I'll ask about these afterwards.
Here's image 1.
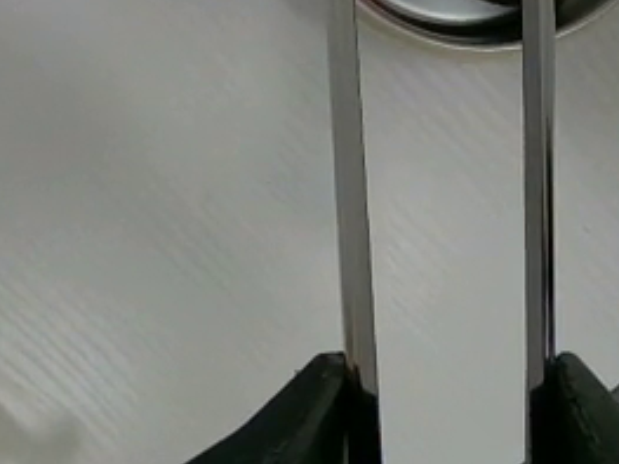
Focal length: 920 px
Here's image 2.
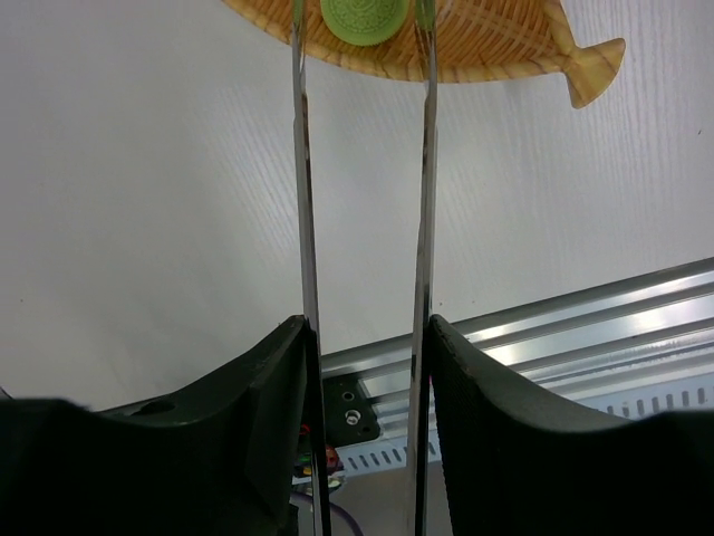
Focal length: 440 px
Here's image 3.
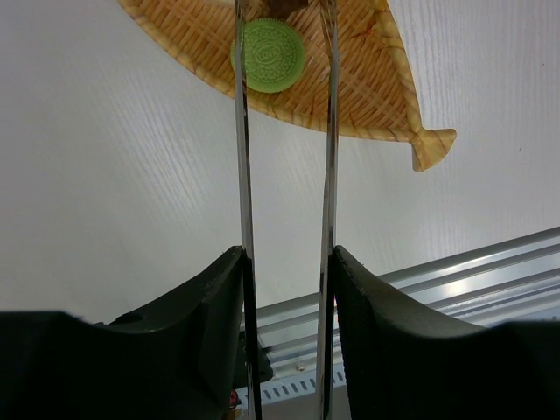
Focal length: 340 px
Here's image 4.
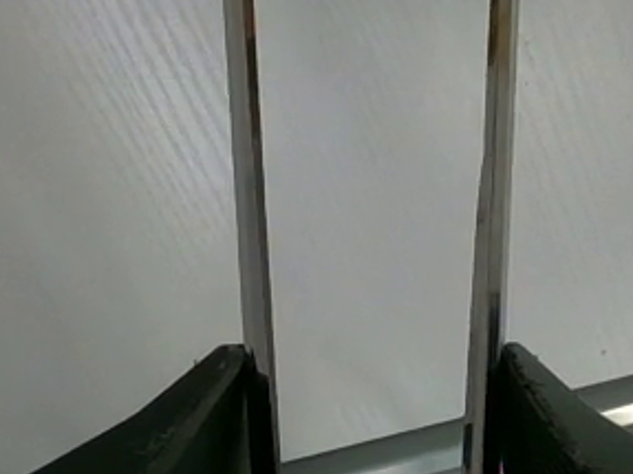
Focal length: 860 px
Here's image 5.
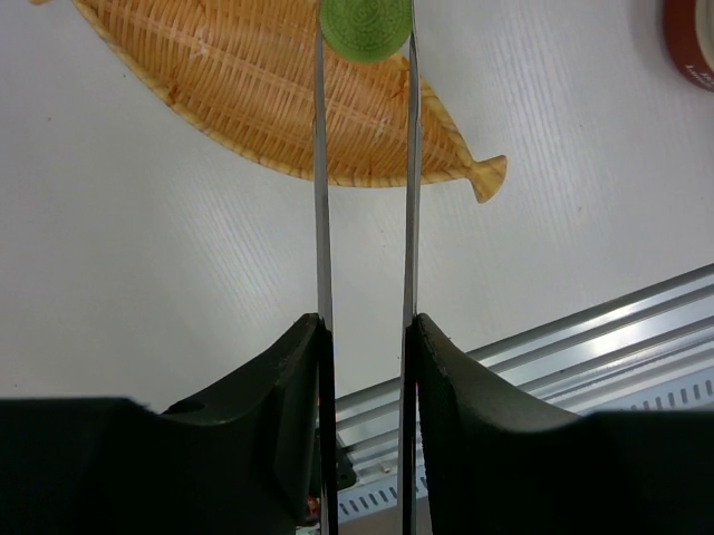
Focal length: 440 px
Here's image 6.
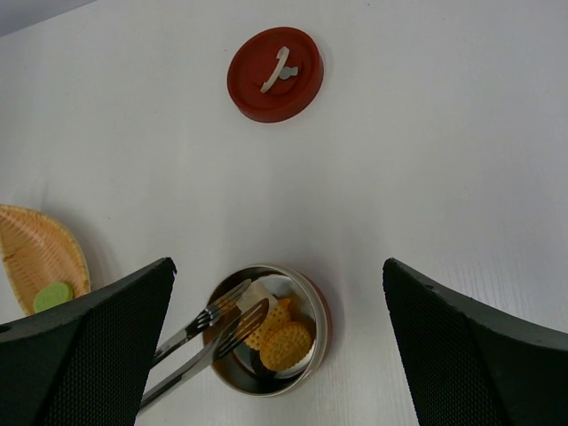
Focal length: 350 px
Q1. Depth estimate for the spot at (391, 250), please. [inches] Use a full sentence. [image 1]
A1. The spot at (391, 250) sits 12.9 in from the camera.

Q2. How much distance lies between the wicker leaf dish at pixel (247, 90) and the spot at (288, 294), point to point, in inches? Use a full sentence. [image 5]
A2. In the real scene, the wicker leaf dish at pixel (247, 90) and the spot at (288, 294) are separated by 6.2 in, point to point.

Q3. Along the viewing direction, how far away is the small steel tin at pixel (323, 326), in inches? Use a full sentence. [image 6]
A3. The small steel tin at pixel (323, 326) has a depth from the camera of 12.0 in.

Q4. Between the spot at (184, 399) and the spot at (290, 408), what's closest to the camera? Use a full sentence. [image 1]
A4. Checking the spot at (184, 399) against the spot at (290, 408), the one with less depth is the spot at (290, 408).

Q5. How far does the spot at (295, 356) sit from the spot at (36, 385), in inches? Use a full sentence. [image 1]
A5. The distance from the spot at (36, 385) to the spot at (295, 356) is 3.6 in.

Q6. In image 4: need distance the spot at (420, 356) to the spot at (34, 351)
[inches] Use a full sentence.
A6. The spot at (420, 356) and the spot at (34, 351) are 5.8 in apart.

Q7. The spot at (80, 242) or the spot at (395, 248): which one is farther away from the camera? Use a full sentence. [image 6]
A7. Of the spot at (80, 242) and the spot at (395, 248), the more distant from the viewpoint is the spot at (80, 242).

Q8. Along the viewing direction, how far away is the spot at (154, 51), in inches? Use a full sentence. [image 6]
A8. From the look of it, the spot at (154, 51) is 19.5 in from the camera.

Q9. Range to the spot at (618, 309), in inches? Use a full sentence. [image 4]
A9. The camera depth at the spot at (618, 309) is 11.4 in.

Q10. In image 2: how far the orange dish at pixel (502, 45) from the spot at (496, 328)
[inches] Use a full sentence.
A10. The 3D distance between the orange dish at pixel (502, 45) and the spot at (496, 328) comes to 7.7 in.

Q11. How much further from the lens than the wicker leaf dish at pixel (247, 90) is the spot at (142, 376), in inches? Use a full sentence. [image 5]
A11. Subtracting the depth of the wicker leaf dish at pixel (247, 90) from that of the spot at (142, 376) gives 3.6 in.

